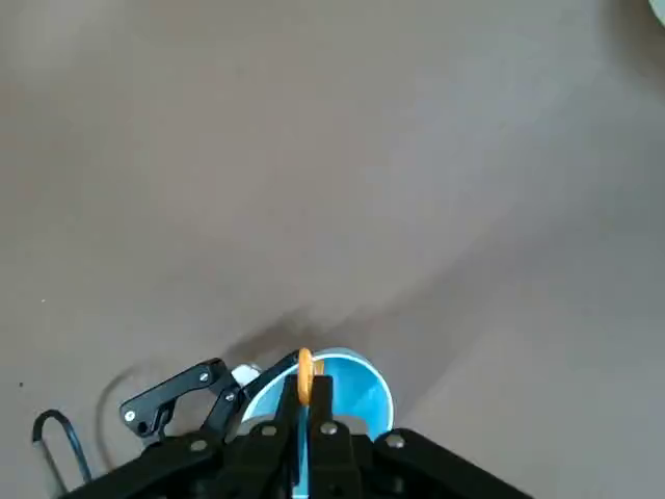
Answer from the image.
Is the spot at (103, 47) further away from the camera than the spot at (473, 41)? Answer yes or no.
yes

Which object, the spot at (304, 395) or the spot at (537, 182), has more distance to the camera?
the spot at (537, 182)

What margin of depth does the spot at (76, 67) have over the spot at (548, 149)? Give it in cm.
6 cm

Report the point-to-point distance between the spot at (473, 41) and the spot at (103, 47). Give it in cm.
30 cm

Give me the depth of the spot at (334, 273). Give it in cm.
30 cm

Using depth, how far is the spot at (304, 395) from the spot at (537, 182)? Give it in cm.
23 cm

